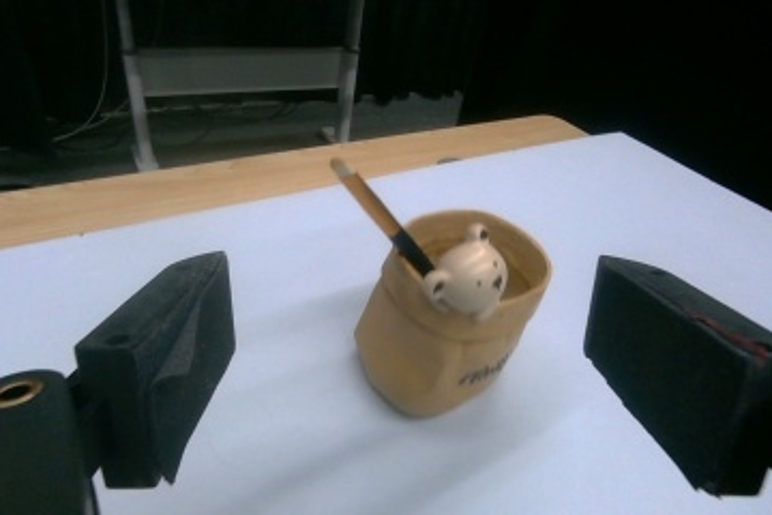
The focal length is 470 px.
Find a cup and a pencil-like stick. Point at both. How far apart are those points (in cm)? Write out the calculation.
Cup: pixel (436, 352), depth ≈ 20.2 cm
Pencil-like stick: pixel (372, 204), depth ≈ 17.7 cm
Difference in the image plane ≈ 6.7 cm
Depth difference = 20.2 - 17.7 = 2.5 cm
Straight-line distance = √(difference in the image plane² + depth difference²) = √(6.7² + 2.5²) = 7.2 cm
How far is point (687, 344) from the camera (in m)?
0.07
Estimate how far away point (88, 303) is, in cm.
25.7
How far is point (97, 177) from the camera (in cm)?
157.4
